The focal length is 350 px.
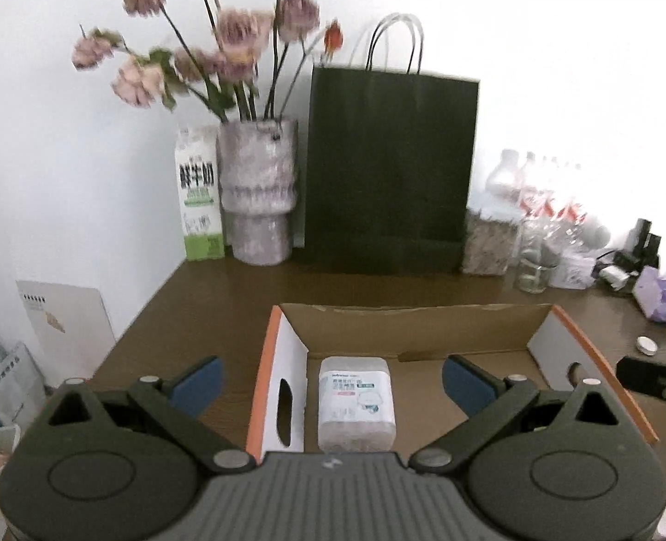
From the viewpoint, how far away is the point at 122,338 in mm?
388

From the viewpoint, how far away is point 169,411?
73mm

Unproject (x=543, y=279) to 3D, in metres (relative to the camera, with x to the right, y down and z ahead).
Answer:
(0.375, 0.016, 0.533)

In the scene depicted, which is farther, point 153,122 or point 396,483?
point 153,122

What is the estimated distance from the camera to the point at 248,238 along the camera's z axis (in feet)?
1.864

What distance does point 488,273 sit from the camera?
0.575m

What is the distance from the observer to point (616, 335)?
408 millimetres

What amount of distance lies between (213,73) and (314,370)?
1.253 ft

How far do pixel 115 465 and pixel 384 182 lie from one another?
1.654ft

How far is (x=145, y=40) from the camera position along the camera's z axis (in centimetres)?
49.1

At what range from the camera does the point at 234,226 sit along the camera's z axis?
57.5 centimetres

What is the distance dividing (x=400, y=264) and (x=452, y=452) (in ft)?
1.684

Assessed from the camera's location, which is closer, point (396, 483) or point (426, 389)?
point (396, 483)

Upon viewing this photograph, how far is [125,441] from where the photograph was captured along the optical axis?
5.6 cm

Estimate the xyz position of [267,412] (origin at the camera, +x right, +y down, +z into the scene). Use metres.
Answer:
(-0.048, 0.103, 0.233)

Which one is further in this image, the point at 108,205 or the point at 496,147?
the point at 108,205

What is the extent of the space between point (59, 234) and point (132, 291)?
27.3cm

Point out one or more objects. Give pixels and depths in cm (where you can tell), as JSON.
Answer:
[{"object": "black paper bag", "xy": [389, 172], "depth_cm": 50.0}, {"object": "milk carton", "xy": [199, 195], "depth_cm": 54.6}, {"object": "jar", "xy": [486, 246], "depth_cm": 54.8}, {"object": "open cardboard box", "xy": [410, 329], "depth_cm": 36.7}, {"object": "glass", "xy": [532, 264]}]
